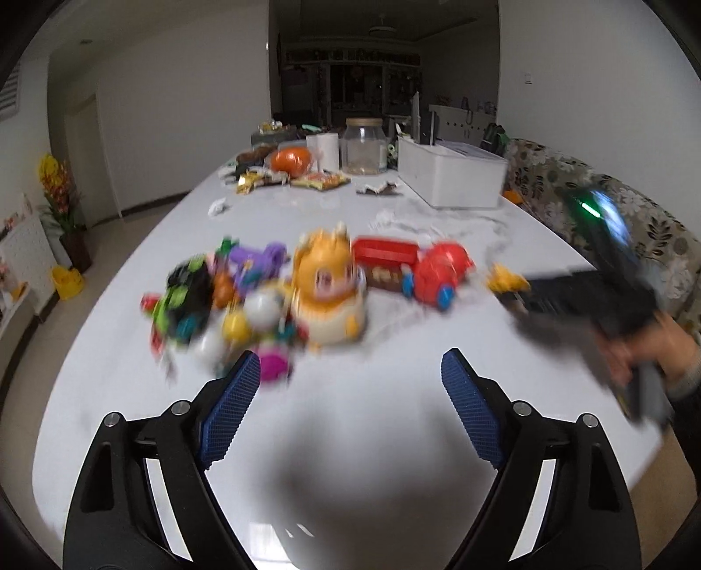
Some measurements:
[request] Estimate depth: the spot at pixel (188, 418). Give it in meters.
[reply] 0.065
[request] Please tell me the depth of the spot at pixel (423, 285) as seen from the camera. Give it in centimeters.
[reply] 24.1
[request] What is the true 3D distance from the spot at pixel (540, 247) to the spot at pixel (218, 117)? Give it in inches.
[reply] 128.7
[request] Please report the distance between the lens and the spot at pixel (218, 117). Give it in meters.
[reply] 2.347
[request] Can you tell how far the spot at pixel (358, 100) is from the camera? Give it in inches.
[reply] 187.2
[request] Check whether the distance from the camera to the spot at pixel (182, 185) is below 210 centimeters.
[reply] No
